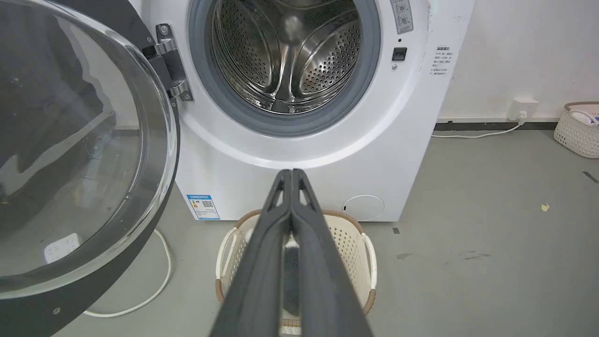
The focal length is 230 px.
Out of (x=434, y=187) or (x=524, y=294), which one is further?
(x=434, y=187)

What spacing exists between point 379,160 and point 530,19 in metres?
0.869

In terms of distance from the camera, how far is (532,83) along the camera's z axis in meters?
0.889

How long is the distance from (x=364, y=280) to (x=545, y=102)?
1198 millimetres

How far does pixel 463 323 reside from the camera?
472 millimetres

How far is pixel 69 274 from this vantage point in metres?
0.220

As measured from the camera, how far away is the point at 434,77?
392 millimetres

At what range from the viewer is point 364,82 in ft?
1.392

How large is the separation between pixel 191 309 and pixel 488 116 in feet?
4.378

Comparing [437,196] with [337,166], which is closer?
[337,166]

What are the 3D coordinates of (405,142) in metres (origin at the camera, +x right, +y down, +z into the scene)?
(0.232, -0.045, 0.479)

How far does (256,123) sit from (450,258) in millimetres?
608

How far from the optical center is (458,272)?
558mm

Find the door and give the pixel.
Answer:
[80,154]

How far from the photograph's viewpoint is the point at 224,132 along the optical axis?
1.670 feet

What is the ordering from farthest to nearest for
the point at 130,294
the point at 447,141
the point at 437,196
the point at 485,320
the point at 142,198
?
1. the point at 447,141
2. the point at 437,196
3. the point at 130,294
4. the point at 485,320
5. the point at 142,198

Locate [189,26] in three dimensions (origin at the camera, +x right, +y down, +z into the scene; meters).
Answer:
(-0.183, -0.237, 0.381)

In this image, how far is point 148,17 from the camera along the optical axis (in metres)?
0.370
